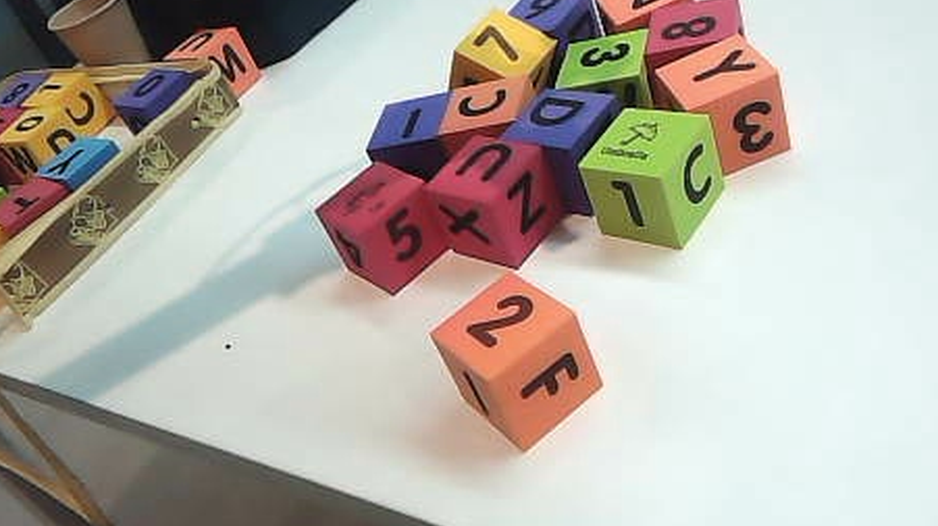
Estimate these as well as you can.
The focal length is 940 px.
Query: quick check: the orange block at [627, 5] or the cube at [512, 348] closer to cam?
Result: cube
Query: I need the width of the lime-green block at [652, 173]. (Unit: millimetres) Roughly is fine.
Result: 75
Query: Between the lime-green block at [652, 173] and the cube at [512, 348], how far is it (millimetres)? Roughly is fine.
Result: 124
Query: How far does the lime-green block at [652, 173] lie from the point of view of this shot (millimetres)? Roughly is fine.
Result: 470
